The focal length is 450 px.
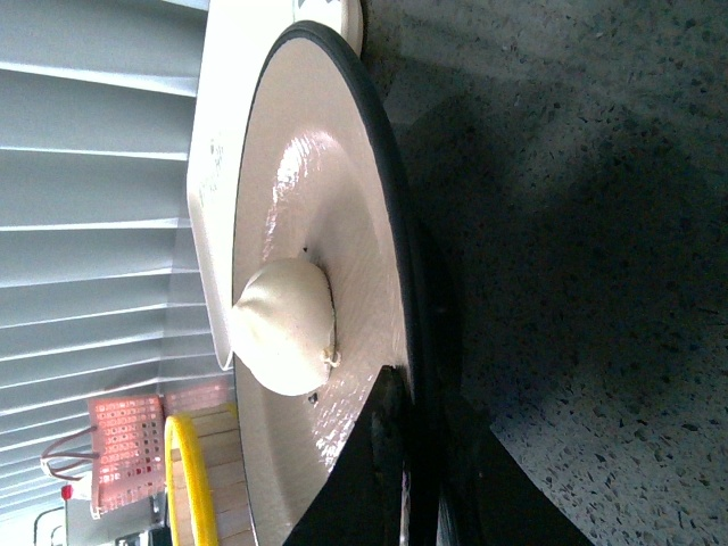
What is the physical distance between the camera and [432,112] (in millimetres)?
162

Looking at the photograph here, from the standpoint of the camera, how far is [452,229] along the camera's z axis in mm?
157

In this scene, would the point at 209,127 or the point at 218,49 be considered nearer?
the point at 218,49

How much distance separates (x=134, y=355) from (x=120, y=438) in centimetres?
20.8

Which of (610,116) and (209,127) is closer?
(610,116)

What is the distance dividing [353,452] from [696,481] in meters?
0.078

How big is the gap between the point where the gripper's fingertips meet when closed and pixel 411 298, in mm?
26

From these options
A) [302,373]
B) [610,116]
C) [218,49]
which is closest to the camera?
[610,116]

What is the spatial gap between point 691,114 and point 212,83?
1.455ft

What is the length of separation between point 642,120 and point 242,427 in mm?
224

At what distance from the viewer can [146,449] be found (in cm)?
114.7

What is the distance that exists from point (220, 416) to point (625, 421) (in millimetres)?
352

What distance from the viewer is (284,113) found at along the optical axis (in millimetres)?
189

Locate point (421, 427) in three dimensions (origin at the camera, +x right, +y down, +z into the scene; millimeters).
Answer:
(10, 26, 80)

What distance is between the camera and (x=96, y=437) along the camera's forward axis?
110.4 cm

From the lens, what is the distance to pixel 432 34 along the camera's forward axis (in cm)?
15.9

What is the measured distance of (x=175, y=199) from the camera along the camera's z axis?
2.274ft

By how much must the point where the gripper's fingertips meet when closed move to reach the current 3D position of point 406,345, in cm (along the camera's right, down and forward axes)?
(0.0, -1.0, -1.8)

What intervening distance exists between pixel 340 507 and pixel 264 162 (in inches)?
7.31

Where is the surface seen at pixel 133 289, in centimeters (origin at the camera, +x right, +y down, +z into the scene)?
(-46.5, 2.3, 90.9)

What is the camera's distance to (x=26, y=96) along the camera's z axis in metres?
0.504

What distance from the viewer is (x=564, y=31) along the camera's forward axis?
4.50 inches

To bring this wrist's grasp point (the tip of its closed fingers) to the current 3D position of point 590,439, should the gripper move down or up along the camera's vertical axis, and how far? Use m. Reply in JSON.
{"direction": "down", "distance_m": 0.019}

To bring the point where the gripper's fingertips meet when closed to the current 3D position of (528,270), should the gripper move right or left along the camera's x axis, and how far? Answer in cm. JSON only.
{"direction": "right", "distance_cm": 3.9}

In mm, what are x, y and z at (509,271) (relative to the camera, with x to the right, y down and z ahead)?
(44, -2, 137)

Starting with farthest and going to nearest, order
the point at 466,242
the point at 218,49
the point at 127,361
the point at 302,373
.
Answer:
the point at 127,361
the point at 218,49
the point at 302,373
the point at 466,242

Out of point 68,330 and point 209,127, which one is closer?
point 209,127
